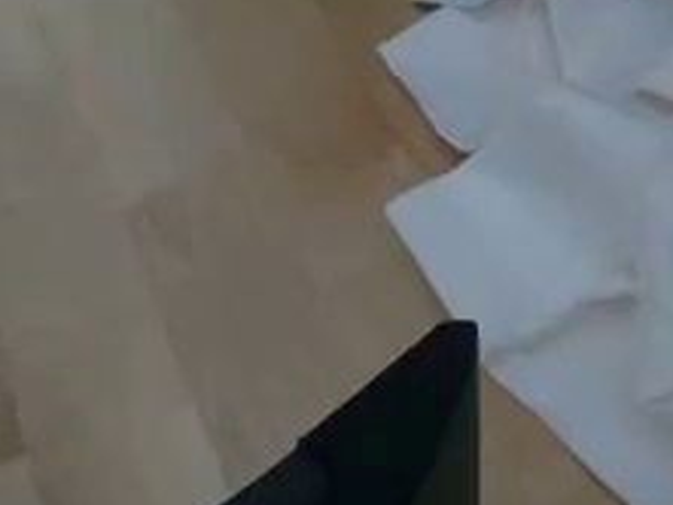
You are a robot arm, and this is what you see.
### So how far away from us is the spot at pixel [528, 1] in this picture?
Estimated at 11.9 inches.

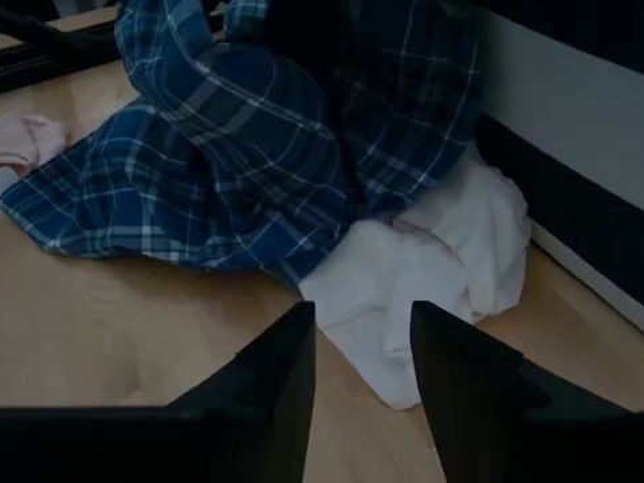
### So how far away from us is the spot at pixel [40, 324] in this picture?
Estimated at 11.5 inches.

